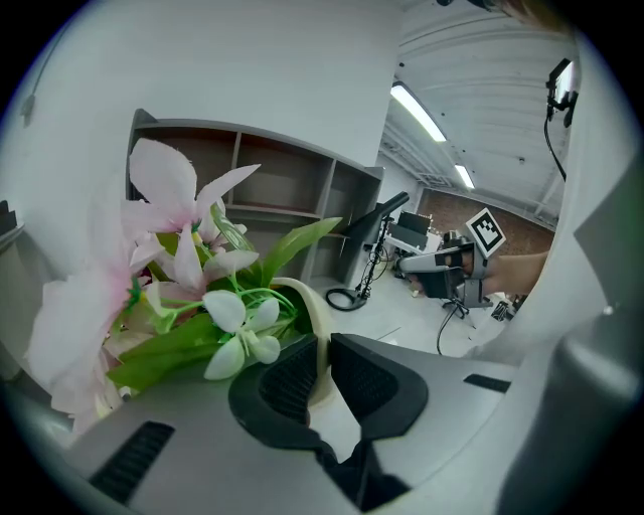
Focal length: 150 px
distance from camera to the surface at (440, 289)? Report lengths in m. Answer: roughly 0.244 meters
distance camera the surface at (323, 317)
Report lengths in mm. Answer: roughly 119 millimeters
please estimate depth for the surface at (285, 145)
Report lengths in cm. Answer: roughly 40.3 centimeters
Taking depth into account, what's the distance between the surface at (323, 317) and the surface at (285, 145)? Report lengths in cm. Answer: roughly 50.7 centimeters
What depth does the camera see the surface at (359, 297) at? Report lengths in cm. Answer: roughly 70.0 centimeters
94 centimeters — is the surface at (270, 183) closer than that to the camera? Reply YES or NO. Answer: YES
